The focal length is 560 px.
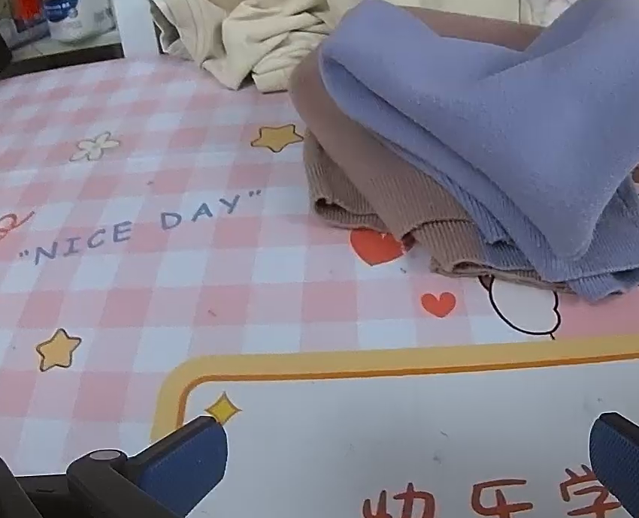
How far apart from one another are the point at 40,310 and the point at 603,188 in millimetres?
284

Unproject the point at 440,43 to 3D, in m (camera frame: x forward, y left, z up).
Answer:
(0.264, -0.058, 0.109)

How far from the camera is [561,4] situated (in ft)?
1.273

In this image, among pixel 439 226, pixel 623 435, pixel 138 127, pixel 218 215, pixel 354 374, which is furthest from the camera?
pixel 138 127

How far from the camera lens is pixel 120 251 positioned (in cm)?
30.6

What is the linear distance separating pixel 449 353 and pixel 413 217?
0.074 meters

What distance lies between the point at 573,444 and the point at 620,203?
14.8cm

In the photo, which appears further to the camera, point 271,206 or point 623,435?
point 271,206

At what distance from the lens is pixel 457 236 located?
10.49 inches

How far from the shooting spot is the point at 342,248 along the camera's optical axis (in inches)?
11.56

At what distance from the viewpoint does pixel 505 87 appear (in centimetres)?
22.6

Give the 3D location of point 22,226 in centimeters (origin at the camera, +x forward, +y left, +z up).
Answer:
(33.2, 19.6, 2.3)

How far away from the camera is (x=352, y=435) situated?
0.708 ft

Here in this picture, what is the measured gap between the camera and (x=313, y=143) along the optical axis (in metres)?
0.340

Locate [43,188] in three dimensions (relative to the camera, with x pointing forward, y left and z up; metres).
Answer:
(0.360, 0.196, 0.051)

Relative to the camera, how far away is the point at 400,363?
0.783 feet

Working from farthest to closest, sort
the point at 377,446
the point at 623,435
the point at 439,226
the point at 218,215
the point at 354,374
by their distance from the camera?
the point at 218,215 → the point at 439,226 → the point at 354,374 → the point at 377,446 → the point at 623,435

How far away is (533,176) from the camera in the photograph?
0.222 m

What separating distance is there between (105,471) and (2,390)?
0.638 ft

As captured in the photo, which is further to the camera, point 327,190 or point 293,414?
point 327,190

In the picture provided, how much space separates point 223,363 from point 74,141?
0.835 ft

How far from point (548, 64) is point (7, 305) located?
304 mm
